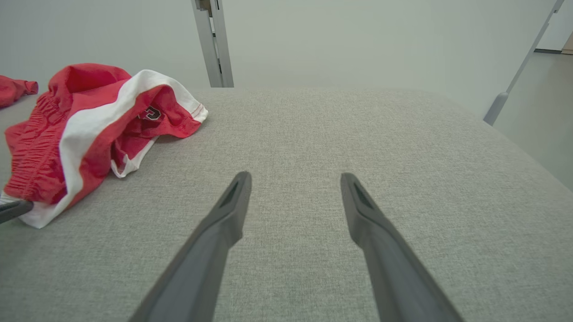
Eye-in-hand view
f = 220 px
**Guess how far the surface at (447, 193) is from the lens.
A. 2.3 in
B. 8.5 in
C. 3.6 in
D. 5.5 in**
B.

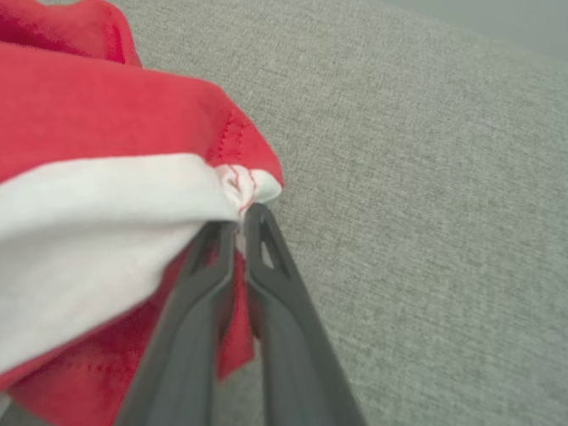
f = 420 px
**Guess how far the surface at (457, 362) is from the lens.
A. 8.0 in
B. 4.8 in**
B.

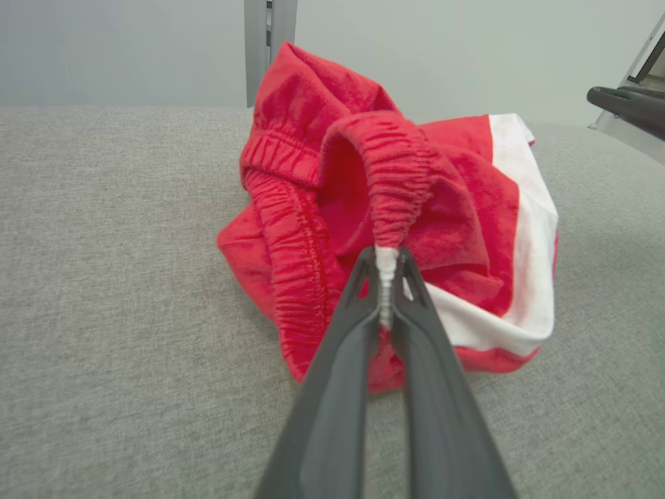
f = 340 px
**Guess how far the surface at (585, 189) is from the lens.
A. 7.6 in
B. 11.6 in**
B.

